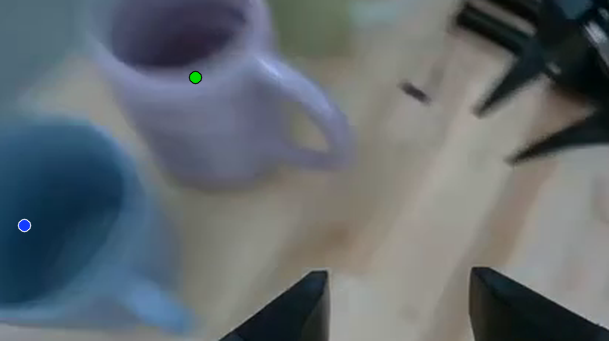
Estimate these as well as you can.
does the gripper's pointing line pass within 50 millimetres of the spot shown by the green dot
No.
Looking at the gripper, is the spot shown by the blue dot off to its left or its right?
Left.
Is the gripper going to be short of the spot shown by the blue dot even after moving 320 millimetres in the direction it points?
No.
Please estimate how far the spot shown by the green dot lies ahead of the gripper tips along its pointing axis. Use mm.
About 110 millimetres.
